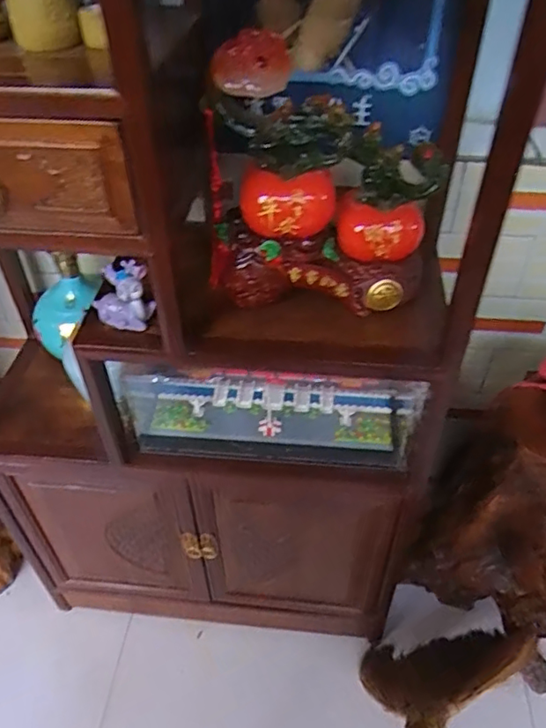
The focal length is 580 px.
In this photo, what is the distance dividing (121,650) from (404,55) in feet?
4.14

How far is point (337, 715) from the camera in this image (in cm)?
113.1

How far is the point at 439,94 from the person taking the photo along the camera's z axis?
0.73m

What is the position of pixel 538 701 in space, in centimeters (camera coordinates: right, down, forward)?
(53.4, 67.7, 116.1)

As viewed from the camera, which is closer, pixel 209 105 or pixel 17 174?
pixel 17 174

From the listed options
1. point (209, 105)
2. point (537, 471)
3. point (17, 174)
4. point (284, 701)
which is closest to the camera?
point (17, 174)

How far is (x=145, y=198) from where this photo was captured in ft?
1.78

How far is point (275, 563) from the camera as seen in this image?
1050 millimetres

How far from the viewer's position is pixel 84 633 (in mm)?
1302

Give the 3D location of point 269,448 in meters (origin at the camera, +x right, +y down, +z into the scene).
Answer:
(-0.005, 0.126, 0.867)

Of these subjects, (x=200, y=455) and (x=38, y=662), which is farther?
(x=38, y=662)

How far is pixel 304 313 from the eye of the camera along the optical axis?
0.73m

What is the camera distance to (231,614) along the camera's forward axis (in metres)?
1.22

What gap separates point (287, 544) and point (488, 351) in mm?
497

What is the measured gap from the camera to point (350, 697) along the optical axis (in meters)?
1.14

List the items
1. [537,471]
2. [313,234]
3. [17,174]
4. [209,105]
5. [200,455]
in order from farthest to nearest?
[200,455], [537,471], [313,234], [209,105], [17,174]

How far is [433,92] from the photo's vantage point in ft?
2.40

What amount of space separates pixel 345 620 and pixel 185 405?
599mm

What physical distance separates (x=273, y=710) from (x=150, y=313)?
912mm

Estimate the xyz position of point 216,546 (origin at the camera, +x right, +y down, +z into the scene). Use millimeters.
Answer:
(-99, 317, 1008)

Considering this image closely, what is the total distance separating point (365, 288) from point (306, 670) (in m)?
0.88

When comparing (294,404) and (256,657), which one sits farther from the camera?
(256,657)

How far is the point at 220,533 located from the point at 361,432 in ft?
1.01
